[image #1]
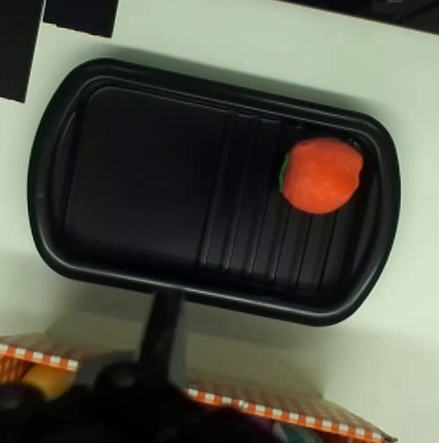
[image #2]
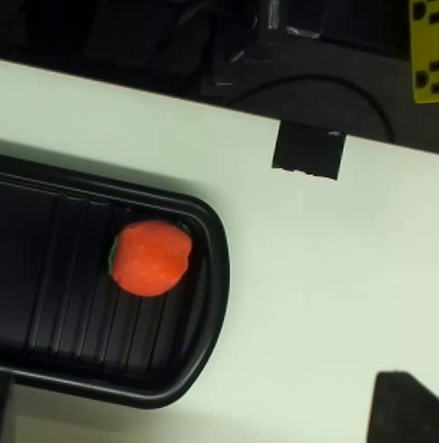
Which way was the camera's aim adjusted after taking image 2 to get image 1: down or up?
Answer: down
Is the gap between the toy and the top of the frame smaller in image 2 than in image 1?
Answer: no
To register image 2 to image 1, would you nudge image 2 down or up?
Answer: up
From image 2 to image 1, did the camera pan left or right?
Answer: left
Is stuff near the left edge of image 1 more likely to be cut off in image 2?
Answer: yes
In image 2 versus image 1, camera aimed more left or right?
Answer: right
